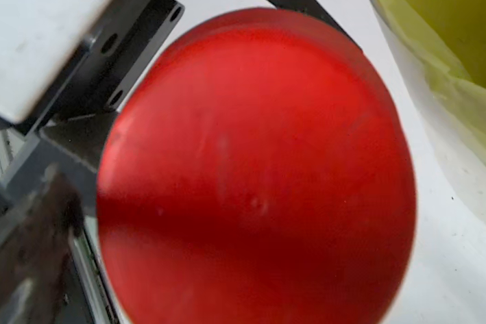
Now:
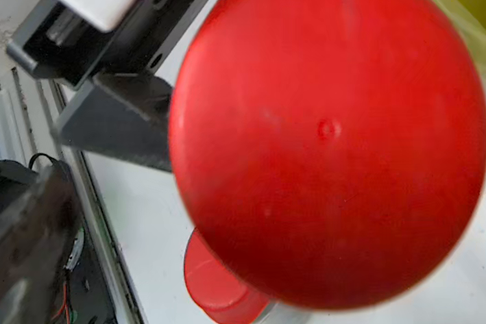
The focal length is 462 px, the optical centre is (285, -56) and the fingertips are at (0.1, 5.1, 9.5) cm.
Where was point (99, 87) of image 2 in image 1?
[45, 140]
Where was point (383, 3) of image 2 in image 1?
[317, 79]
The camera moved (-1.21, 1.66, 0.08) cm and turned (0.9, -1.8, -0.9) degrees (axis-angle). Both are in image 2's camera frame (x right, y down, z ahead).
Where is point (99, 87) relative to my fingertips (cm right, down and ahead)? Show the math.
Same point in image 1: (45, 140)
Lens distortion: small
With the camera's turn undone = (45, 140) rotated by (-0.9, 1.8, 0.9) degrees = (59, 142)
Shift in y = 142 - 87 = 55 px
Pixels from centre = 142 - (-56) = 198 px
Depth = (focal length * move down - pixels from centre * move ahead) / shift = (462 * 1.66 - 198 * 0.08) / 55 = (766.92 - 15.84) / 55 = 751.08 / 55 = 13.7 cm
Right of the camera: about -5.5 cm
Down from the camera: about 4.0 cm
From the fingertips = (right, down, depth) - fingertips = (-5.5, 4.0, 13.7) - (0.1, 5.1, 9.5) = (-5.6, -1.1, 4.2) cm
Is that point where the fingertips would close? no
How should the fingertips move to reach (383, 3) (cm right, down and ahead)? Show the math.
Same point in image 1: (317, 79)
Lens distortion: small
With the camera's turn undone = (317, 79) rotated by (-0.9, 1.8, 0.9) degrees = (330, 88)
Shift in y = 88 - 3 = 85 px
Pixels from centre = 88 - (-56) = 144 px
Depth = (focal length * move down - pixels from centre * move ahead) / shift = (462 * 1.66 - 144 * 0.08) / 85 = (766.92 - 11.52) / 85 = 755.4 / 85 = 8.9 cm
Right of the camera = (x - centre x) * depth / focal length = (383 - 285) * 8.9 / 462 = 1.9 cm
Down from the camera = (y - centre y) * depth / focal length = (3 - (-56)) * 8.9 / 462 = 1.1 cm
From the fingertips = (right, down, depth) - fingertips = (1.9, 1.1, 8.9) - (0.1, 5.1, 9.5) = (1.8, -4.0, -0.6) cm
Is that point where the fingertips would close? no
